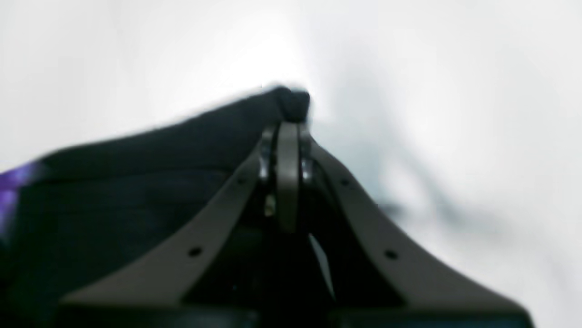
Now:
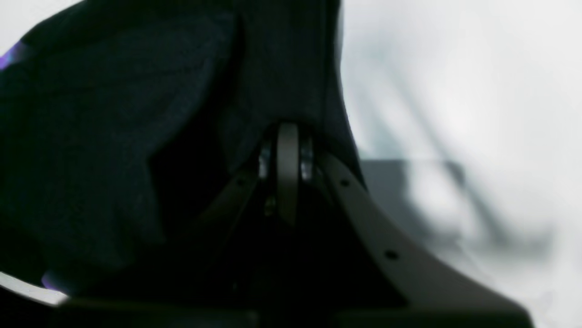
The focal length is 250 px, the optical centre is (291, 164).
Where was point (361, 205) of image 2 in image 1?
on the gripper
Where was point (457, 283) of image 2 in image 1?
on the gripper
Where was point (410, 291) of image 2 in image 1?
on the gripper
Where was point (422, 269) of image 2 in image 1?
on the gripper
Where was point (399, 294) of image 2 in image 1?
on the gripper
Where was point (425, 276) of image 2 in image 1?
on the gripper
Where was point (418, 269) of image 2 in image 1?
on the gripper
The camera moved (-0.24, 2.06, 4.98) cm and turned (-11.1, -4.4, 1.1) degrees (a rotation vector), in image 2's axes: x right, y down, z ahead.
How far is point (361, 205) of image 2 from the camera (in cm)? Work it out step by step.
Match in image 1: it moves with the camera, so can't triangulate
Depth by eye ≈ 7.5 cm
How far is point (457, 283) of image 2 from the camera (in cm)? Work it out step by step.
Match in image 1: it moves with the camera, so can't triangulate
Depth by eye ≈ 5.1 cm
